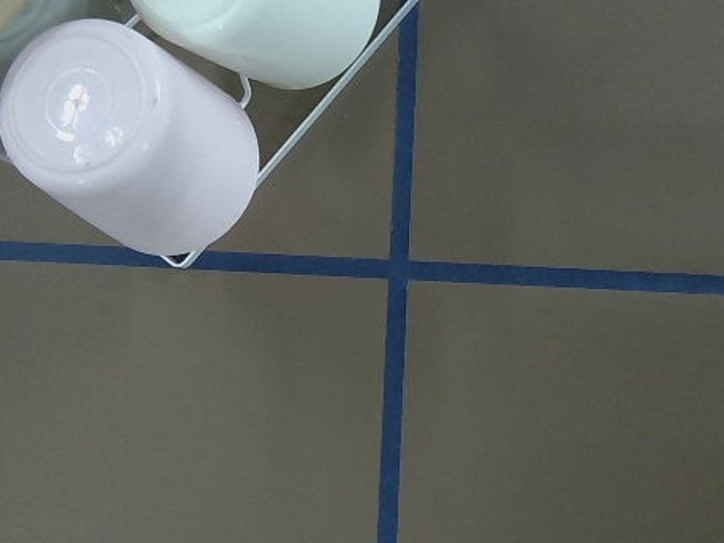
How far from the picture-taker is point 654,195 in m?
0.389

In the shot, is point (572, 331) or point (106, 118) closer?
point (106, 118)

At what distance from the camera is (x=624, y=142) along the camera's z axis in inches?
15.34

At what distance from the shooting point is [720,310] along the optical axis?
38.7 cm

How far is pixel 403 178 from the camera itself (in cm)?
38.7

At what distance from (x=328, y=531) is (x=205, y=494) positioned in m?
0.065

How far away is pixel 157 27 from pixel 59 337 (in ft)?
0.662

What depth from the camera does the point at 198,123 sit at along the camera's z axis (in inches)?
9.68

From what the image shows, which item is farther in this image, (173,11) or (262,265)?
(262,265)

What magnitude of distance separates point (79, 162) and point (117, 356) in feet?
0.593

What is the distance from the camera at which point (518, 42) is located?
1.281 feet

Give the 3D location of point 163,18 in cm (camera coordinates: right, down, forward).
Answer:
(-6.5, -8.3, 23.7)

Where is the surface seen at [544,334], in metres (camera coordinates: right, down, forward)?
(0.093, 0.032, 0.385)

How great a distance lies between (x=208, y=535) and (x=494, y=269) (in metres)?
0.199

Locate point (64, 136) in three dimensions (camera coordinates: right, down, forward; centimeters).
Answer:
(-9.1, -4.1, 22.3)

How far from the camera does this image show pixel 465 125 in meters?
0.388

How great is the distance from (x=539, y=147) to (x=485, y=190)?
0.119 ft

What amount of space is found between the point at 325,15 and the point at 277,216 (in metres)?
0.141

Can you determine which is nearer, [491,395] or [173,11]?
[173,11]

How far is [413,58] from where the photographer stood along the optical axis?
15.33 inches

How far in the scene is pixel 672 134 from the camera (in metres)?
0.390
